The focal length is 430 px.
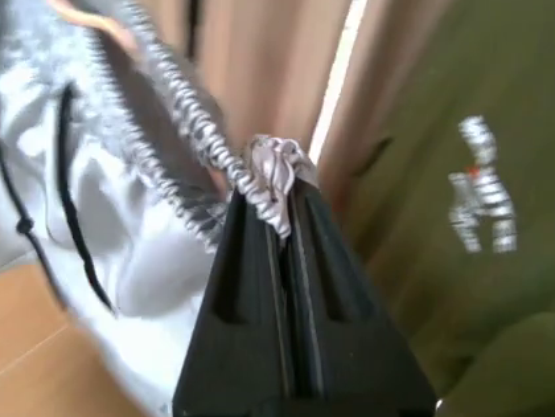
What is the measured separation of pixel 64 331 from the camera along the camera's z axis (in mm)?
990

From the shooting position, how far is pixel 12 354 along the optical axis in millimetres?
942

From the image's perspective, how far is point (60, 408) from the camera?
2.934 ft

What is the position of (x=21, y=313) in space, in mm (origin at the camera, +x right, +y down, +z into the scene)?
(-626, 256, 1000)

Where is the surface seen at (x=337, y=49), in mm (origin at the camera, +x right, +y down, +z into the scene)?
(90, -240, 655)

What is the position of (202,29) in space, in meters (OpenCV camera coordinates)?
(-0.144, -0.343, 0.812)

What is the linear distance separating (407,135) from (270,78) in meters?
0.333

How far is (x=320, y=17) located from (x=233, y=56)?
21.9 centimetres

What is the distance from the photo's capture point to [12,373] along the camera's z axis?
0.918 meters

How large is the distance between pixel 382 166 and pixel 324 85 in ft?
0.648

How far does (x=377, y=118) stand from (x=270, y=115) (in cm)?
25.1

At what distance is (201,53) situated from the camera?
85.3 centimetres

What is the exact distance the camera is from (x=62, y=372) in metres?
0.938

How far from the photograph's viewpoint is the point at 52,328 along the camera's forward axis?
38.89 inches

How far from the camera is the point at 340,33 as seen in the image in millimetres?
639

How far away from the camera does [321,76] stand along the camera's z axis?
0.700m
